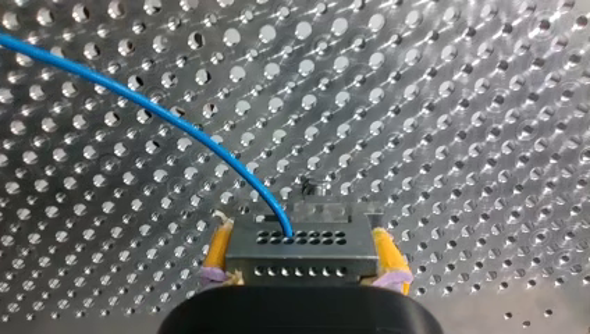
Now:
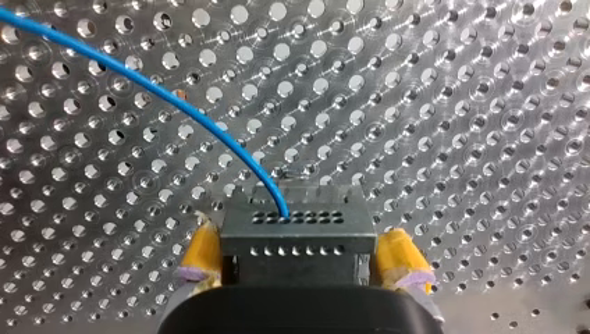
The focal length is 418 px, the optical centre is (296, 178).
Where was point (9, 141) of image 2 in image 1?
[55, 150]
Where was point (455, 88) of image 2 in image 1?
[472, 99]
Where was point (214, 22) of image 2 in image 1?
[244, 41]
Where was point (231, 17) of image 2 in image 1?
[260, 36]
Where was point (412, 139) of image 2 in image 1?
[430, 148]
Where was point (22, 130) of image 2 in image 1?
[67, 140]
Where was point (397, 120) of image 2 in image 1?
[415, 130]
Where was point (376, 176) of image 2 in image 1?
[394, 182]
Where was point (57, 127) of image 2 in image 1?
[99, 137]
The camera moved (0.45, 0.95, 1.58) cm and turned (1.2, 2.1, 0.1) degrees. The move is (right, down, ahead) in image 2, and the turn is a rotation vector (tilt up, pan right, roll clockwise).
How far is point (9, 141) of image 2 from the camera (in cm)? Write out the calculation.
Same point in image 1: (55, 150)
Lens distortion: small
Corrected for the turn = (55, 150) rotated by (-1.2, -2.1, -0.1) degrees = (34, 159)
Disparity in x = 34 - 9 = 25 px
Pixels from centre = 34 - 296 = -262 px
Depth = (focal length * move right - pixels from centre * move ahead) / disparity = (418 * 0.45 - (-262) * 1.58) / 25 = (188.1 - (-413.96)) / 25 = 602.06 / 25 = 24.1 cm
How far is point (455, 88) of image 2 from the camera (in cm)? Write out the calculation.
Same point in image 1: (472, 99)
Lens distortion: small
Corrected for the turn = (472, 99) rotated by (-1.2, -2.1, -0.1) degrees = (453, 109)
Disparity in y = 109 - 88 = 21 px
Pixels from centre = 109 - 178 = -69 px
Depth = (focal length * move down - pixels from centre * move ahead) / disparity = (418 * 0.95 - (-69) * 1.58) / 21 = (397.1 - (-109.02)) / 21 = 506.12 / 21 = 24.1 cm
